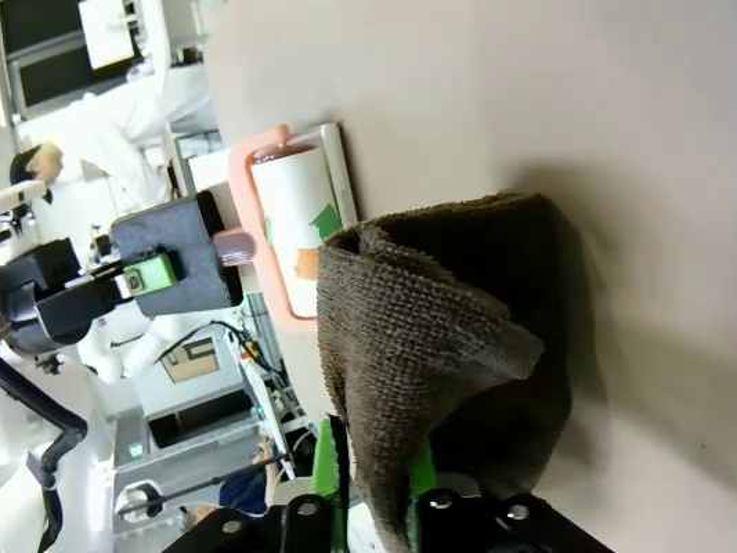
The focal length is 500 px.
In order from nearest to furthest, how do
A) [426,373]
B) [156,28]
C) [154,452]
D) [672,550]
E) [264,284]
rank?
[426,373], [672,550], [264,284], [156,28], [154,452]

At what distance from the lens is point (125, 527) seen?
386.1 cm

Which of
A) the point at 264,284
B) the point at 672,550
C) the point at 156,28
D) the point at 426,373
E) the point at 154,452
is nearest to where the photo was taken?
the point at 426,373

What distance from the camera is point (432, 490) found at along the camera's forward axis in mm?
106

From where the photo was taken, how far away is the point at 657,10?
104mm

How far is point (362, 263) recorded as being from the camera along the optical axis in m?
0.120

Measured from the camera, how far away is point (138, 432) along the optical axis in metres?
5.235

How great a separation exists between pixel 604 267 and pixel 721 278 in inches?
1.75

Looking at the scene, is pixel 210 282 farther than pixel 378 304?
Yes

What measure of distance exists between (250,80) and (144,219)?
0.221 metres

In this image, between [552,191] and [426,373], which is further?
[552,191]

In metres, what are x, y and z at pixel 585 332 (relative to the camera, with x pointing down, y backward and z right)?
(0.020, -0.171, 0.079)

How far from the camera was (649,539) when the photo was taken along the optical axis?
0.157 metres

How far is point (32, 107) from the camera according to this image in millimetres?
4814

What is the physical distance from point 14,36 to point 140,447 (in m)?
5.086

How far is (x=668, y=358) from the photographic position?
0.451ft

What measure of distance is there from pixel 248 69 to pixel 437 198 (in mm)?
345

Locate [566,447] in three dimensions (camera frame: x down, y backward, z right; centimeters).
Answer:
(7.3, -19.8, 8.6)

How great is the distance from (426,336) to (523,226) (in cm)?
5.8

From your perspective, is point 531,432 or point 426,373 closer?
point 426,373

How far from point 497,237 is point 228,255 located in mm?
234

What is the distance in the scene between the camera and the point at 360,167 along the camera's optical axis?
31.1 cm

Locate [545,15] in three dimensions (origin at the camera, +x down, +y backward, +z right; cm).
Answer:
(-8.4, -14.1, 5.7)
